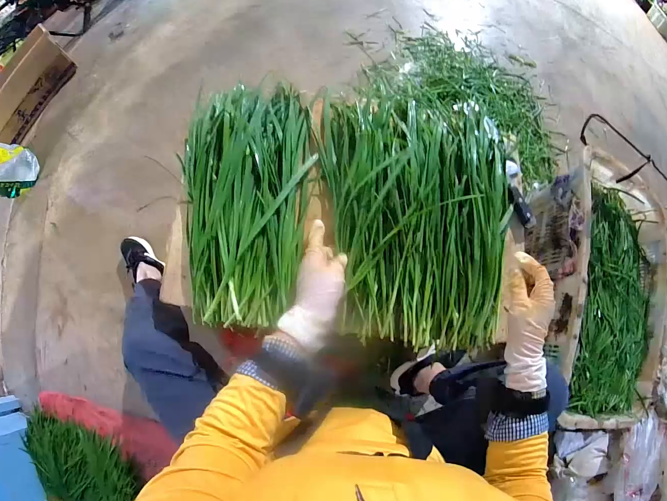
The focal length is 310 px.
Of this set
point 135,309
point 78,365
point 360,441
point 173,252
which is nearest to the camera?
point 360,441

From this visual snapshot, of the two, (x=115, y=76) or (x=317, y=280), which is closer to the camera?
(x=317, y=280)

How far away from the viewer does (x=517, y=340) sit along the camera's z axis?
32.3cm

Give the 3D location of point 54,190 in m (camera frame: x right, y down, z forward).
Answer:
(-1.140, -0.246, 0.870)

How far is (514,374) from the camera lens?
316mm

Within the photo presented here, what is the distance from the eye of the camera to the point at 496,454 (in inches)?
11.74

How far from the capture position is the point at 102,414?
0.719m

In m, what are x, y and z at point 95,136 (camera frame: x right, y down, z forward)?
(-0.957, -0.464, 0.924)

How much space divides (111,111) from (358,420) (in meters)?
1.361

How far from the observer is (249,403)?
0.980 ft

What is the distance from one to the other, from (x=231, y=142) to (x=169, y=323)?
0.359m

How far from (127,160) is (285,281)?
2.961 feet

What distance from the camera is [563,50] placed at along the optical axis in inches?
44.81

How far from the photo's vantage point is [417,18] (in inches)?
42.23

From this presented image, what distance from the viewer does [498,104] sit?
2.911ft

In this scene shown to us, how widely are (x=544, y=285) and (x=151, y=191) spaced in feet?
3.460

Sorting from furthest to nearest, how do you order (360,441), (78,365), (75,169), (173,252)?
(75,169) > (78,365) > (173,252) > (360,441)

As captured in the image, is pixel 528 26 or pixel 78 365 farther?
pixel 528 26

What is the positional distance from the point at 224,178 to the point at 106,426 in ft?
3.092

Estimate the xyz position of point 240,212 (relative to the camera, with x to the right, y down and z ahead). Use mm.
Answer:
(-137, -57, 445)

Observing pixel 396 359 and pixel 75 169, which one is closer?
pixel 396 359

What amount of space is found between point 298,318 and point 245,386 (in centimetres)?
10.1

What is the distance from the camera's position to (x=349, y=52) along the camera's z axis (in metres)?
0.998
